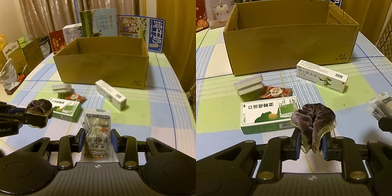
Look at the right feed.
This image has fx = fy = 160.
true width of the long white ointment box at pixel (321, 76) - 4.4 cm
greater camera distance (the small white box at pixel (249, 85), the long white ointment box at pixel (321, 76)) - The long white ointment box
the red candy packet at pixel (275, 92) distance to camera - 33.0 cm
